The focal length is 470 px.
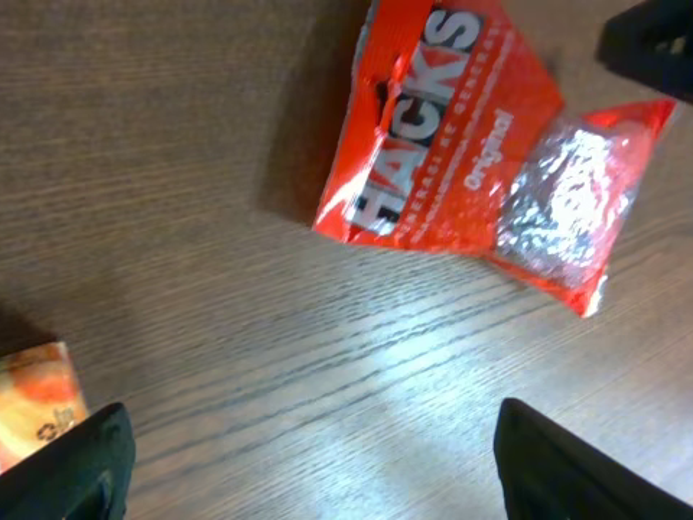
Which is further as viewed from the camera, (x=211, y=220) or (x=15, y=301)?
(x=211, y=220)

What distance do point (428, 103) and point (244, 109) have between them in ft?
0.217

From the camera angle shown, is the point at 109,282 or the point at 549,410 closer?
the point at 109,282

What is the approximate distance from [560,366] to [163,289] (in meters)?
0.233

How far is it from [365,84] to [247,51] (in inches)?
1.71

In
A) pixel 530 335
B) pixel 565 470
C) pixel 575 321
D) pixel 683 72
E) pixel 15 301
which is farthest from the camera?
pixel 575 321

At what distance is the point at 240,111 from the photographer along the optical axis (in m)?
0.161

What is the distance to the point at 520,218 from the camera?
0.190 meters

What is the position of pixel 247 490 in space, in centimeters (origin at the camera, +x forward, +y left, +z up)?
(18.2, 3.9, -9.1)

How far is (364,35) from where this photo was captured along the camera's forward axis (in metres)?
0.170

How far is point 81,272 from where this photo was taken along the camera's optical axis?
14.1 cm

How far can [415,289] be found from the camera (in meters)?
0.215

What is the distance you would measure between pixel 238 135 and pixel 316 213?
0.137ft

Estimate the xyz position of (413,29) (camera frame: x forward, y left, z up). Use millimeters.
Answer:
(171, -24, 84)

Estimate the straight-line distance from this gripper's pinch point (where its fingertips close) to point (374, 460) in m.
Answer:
0.135

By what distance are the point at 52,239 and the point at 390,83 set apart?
0.125 m

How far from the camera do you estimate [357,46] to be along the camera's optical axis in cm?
17.0

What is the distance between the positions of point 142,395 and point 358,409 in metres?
0.093

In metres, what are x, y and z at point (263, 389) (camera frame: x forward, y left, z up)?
(0.180, 0.032, -0.050)

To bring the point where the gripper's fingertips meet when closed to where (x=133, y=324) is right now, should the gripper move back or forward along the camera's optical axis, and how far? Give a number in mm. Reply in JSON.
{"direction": "forward", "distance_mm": 56}

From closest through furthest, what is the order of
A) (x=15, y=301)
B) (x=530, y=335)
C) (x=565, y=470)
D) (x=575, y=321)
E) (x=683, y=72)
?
(x=565, y=470)
(x=15, y=301)
(x=683, y=72)
(x=530, y=335)
(x=575, y=321)

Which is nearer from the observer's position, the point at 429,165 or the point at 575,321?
the point at 429,165

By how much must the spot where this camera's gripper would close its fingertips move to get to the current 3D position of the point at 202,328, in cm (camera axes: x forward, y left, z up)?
(6.9, 4.4, 0.9)

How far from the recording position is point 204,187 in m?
0.158

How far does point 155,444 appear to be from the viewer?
0.160m

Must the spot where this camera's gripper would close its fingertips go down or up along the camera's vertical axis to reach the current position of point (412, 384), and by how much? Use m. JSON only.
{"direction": "down", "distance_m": 0.024}

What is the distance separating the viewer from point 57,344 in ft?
0.434
